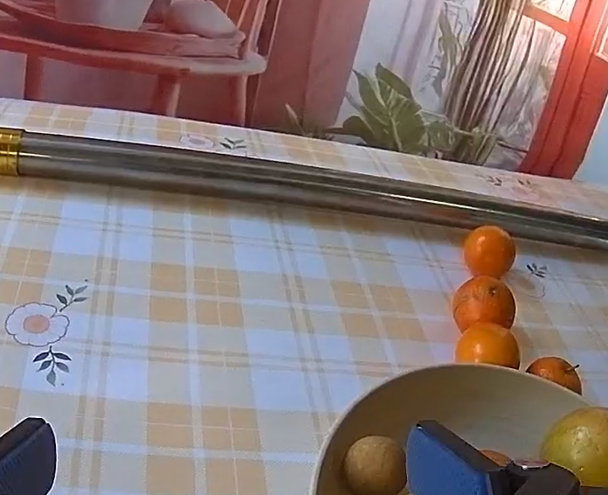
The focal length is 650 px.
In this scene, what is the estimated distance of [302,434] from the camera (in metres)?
0.288

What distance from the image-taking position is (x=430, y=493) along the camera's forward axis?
0.127 m

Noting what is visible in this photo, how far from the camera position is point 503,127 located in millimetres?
897

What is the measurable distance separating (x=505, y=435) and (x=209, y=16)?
648 millimetres

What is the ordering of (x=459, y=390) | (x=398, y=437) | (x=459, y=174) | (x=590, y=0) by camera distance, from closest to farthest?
(x=398, y=437)
(x=459, y=390)
(x=459, y=174)
(x=590, y=0)

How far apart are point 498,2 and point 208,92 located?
0.407 m

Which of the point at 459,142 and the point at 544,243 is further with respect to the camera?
the point at 459,142

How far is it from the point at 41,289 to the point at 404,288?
8.50 inches

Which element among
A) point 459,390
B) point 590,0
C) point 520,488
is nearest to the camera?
point 520,488

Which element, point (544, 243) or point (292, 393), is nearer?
point (292, 393)

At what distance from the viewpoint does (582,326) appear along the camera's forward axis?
420 millimetres

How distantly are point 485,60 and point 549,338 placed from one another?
55.2 cm

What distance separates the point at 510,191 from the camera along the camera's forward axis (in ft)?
1.911

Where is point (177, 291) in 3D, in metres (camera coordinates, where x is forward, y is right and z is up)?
(0.347, -0.068, -0.024)

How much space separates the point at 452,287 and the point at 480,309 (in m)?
0.055

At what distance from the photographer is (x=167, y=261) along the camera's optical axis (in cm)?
36.7

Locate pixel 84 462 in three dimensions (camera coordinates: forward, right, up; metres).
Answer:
(0.243, -0.087, -0.086)

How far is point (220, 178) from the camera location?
428 mm

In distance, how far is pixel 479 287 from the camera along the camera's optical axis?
1.216 feet

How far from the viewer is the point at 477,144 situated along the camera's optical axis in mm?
912

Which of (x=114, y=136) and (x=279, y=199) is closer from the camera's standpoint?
(x=279, y=199)

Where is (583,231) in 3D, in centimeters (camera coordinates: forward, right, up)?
(50.2, 23.0, 1.5)

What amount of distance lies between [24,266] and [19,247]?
17 millimetres
